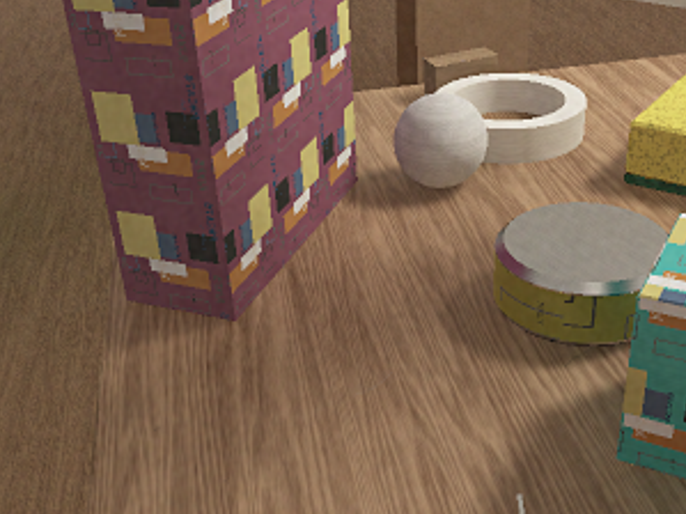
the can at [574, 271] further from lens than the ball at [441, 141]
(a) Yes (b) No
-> (b) No
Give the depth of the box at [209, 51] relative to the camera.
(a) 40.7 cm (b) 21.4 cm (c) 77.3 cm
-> (a) 40.7 cm
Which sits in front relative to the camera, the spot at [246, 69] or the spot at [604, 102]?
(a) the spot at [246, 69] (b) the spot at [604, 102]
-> (a) the spot at [246, 69]
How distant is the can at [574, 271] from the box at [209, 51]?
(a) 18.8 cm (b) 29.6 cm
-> (a) 18.8 cm
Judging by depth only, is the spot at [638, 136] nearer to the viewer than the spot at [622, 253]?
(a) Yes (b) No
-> (b) No
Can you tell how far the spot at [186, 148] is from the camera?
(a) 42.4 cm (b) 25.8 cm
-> (a) 42.4 cm
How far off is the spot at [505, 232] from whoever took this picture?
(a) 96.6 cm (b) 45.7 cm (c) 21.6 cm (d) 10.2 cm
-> (b) 45.7 cm
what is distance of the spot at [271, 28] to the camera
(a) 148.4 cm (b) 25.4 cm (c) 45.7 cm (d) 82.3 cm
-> (c) 45.7 cm
